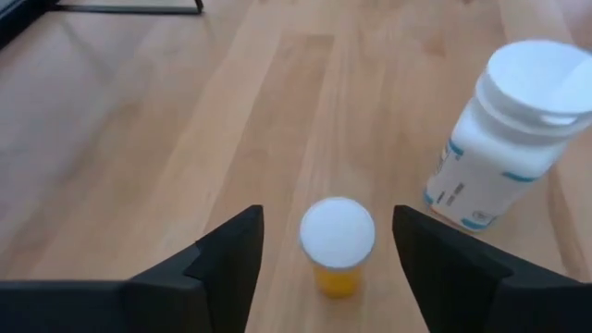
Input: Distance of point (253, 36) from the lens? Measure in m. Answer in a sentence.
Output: In this image, the depth of point (253, 36) is roughly 0.283 metres.
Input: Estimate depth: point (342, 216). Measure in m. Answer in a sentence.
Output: The distance between the lens and point (342, 216) is 0.107 metres.
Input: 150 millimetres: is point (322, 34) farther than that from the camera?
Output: yep
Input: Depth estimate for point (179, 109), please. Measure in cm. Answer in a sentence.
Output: The estimated depth of point (179, 109) from the camera is 23.6 centimetres.
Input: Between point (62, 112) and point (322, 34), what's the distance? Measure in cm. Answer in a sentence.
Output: The straight-line distance between point (62, 112) and point (322, 34) is 23.4 centimetres.
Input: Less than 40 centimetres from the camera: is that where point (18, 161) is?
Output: yep
